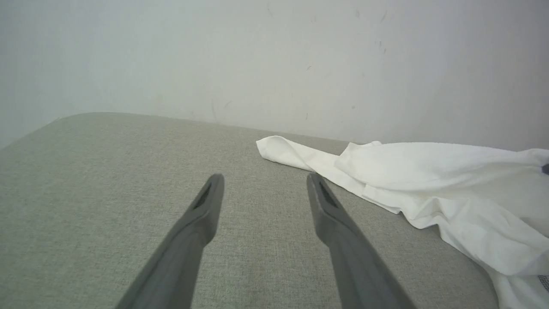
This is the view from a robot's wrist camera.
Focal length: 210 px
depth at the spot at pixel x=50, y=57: 19.7 in.
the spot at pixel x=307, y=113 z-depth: 23.9 in.
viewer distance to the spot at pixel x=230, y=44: 19.9 in.
